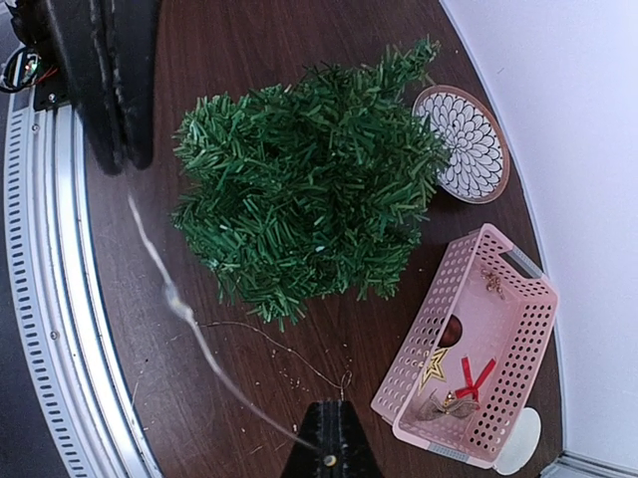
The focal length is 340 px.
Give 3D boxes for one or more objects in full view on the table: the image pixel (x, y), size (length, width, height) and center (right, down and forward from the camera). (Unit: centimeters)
green artificial christmas tree: [323, 184], [14.2, 14.0, 28.7], [-3.4, -1.3, 26.7] cm
pink plastic basket: [505, 306], [29.7, 22.5, 8.6], [22.4, 16.0, 42.7] cm

